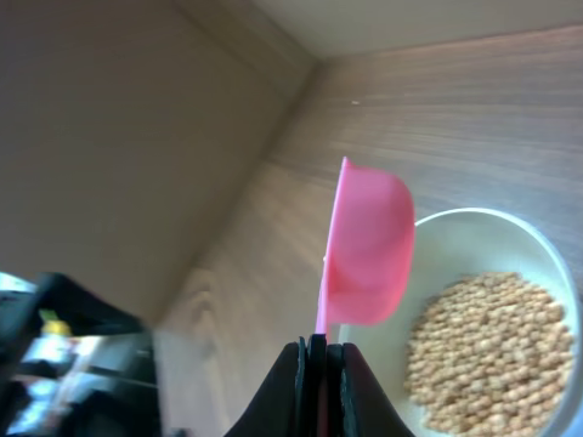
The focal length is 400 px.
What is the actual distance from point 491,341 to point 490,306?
26mm

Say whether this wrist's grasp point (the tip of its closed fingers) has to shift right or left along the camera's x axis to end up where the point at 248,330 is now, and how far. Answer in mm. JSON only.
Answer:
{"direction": "left", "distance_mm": 75}

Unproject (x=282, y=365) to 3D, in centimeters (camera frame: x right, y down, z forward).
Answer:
(-0.2, 2.9, 7.8)

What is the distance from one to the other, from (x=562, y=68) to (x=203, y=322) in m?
0.715

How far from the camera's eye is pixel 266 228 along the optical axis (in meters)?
0.759

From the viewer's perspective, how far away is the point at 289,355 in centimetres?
8.3

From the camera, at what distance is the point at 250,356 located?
603 millimetres

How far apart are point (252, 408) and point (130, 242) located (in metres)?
0.956

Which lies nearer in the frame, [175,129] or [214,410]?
[214,410]

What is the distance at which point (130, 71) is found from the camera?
0.845m

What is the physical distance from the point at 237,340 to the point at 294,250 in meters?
0.177

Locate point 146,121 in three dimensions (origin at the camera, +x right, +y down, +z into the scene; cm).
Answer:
(-31.3, -21.0, 88.1)

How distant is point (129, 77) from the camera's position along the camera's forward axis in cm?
84.7

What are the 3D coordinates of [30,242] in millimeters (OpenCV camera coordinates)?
(-559, 51, 890)

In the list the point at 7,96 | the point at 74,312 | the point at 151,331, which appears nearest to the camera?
the point at 74,312

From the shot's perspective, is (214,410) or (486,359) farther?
(214,410)

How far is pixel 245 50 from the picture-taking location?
0.895m

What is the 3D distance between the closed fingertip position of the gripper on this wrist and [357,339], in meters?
0.225

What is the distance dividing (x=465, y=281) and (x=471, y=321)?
3.7 cm

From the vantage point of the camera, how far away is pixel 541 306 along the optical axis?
0.814 feet

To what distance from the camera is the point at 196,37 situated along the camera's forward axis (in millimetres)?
860

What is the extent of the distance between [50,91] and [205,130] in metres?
0.306

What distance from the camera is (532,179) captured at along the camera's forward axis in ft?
1.131

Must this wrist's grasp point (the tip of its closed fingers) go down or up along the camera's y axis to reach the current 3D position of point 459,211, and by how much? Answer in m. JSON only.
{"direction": "up", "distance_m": 0.039}

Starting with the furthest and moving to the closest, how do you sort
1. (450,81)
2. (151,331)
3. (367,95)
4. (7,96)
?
(151,331) → (7,96) → (367,95) → (450,81)

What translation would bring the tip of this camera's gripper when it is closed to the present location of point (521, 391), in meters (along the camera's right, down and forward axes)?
(0.134, 0.072, 0.135)

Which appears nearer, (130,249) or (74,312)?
(74,312)
